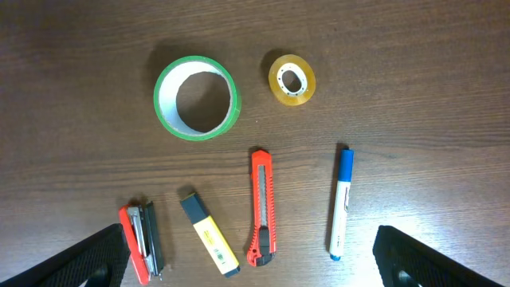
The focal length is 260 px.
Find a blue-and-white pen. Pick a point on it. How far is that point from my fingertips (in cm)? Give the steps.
Where the fingertips would meet: at (252, 237), depth ≈ 9.5 cm
Blue-and-white pen: at (337, 243), depth ≈ 31.8 cm
Ahead = object depth − fingertip depth = 31.8 − 9.5 = 22.3 cm
Right of the fingertips ≈ 10.5 cm
Down from the fingertips ≈ 9.0 cm
Total distance = √(ahead² + right² + down²) = √(22.3² + 10.5² + 9.0²) = 26.2 cm
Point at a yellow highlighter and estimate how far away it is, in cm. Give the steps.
Position in the image: (204, 224)
Edge pixels: (201, 241), (218, 230)
Size in pixels = √((218 − 201)² + (241 − 230)²) = 20 px
True size ≈ 2.5 cm
Distance from the camera = focal length × true size / size in pixels = 260 × 2.5 / 20 = 32.5 cm
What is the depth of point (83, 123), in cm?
33.5
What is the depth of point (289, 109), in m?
0.319
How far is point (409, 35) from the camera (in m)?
0.304
